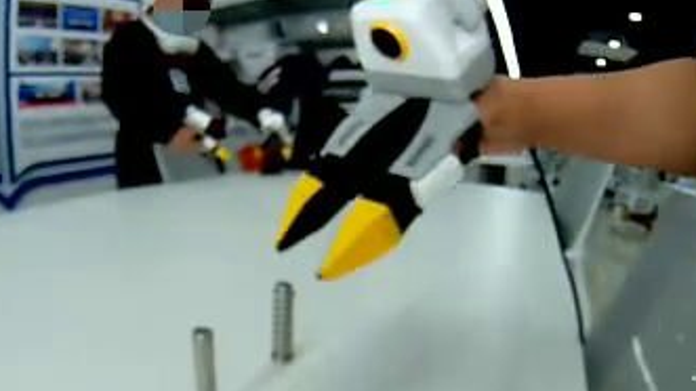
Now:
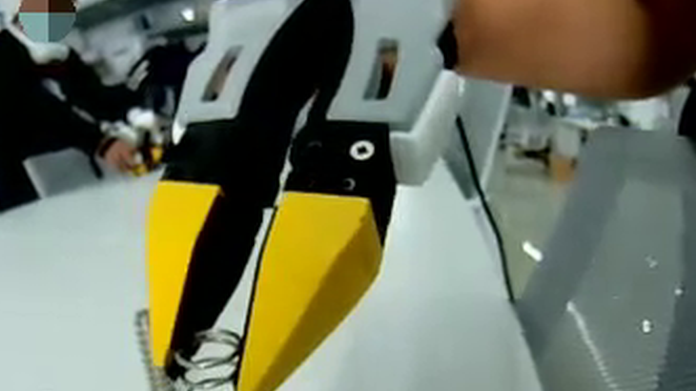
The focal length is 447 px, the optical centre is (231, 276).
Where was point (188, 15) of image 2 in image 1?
[322, 29]
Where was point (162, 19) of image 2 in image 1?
[297, 29]
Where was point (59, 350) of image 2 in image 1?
[190, 311]
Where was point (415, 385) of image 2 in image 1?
[487, 387]
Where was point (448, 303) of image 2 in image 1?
[528, 331]
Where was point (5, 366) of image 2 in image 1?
[138, 316]
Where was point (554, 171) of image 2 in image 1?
[655, 239]
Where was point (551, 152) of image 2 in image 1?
[655, 218]
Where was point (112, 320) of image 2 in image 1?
[238, 295]
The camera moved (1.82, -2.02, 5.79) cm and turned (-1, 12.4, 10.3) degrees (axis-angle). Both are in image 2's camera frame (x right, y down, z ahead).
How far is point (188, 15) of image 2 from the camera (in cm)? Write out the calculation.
Match in image 1: (322, 29)
Lens distortion: too large to triangulate
Depth by eye ~ 319.7 cm
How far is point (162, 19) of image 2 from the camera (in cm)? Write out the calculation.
Match in image 1: (297, 29)
Lens distortion: too large to triangulate
Depth by eye ~ 313.9 cm
